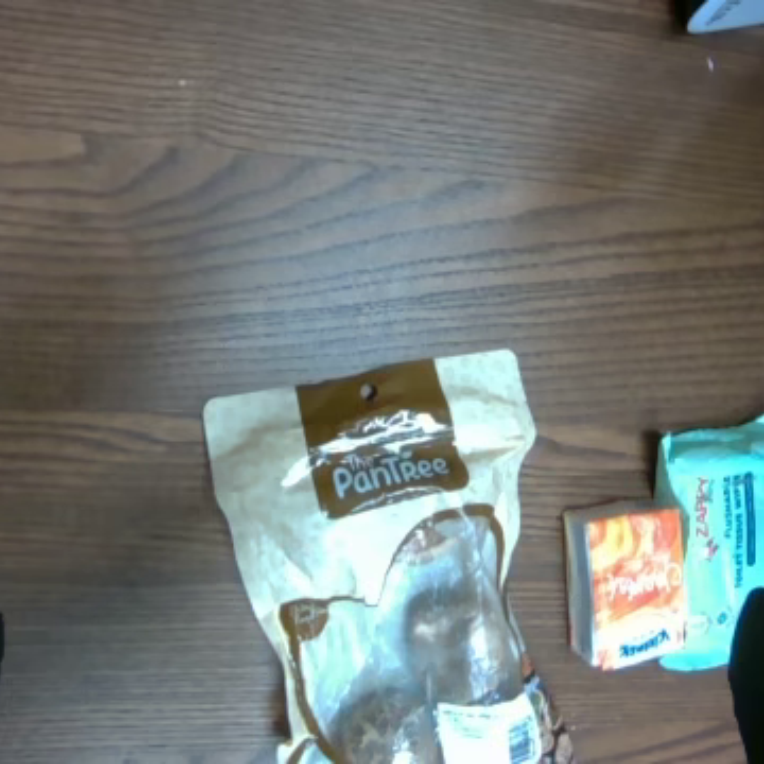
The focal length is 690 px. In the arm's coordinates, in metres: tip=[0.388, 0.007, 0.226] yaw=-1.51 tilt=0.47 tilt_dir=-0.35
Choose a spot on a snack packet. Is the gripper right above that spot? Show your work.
Snack packet: at (368, 459)
Going straight down, the gripper lands at: (253, 445)
Gap right in the picture ≈ 0.051 m
Gap up in the picture ≈ -0.006 m
Picture right, in the arm's axes = (cos(yaw), sin(yaw)) = (cos(-1.51), sin(-1.51)) = (0.061, -0.998)
Picture up, in the arm's axes = (-sin(yaw), cos(yaw)) = (0.998, 0.061)
Move = gap right × picture right + gap up × picture up = 0.051 × (0.061, -0.998) + (-0.006) × (0.998, 0.061) = (-0.003, -0.051) m
New position = tip + move = (0.388, 0.007) + (-0.003, -0.051) = (0.385, -0.044) m
Length of the move = √((-0.003)² + (-0.051)²) = 0.051 m
Lined up (within 0.02 m)? 0.051 ≥ 0.02, so no
